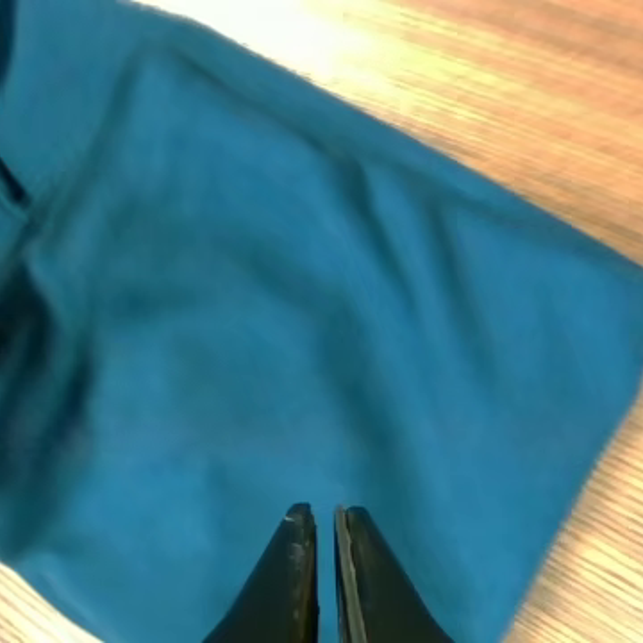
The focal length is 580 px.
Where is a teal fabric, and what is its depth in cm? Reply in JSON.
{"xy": [167, 311], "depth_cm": 22.8}
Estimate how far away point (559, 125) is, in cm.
18.5
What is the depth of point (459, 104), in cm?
19.4
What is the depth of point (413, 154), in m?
0.20
